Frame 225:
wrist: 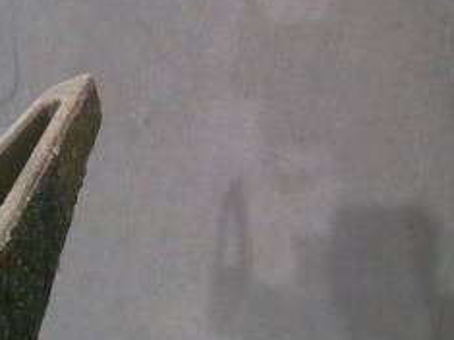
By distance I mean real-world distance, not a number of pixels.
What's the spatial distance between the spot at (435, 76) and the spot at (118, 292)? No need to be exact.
Straight line: 17 cm.
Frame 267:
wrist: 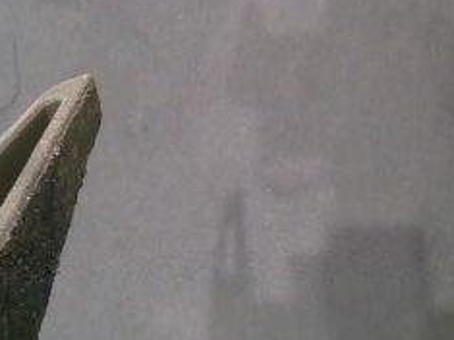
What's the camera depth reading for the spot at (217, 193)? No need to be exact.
Roughly 29 cm.
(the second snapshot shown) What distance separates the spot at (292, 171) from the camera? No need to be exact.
Somewhere near 29 cm.
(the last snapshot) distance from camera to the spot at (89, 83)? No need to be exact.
Roughly 12 cm.
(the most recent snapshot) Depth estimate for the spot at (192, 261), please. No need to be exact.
About 29 cm from the camera.
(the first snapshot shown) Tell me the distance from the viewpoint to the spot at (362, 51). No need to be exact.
27 cm from the camera.
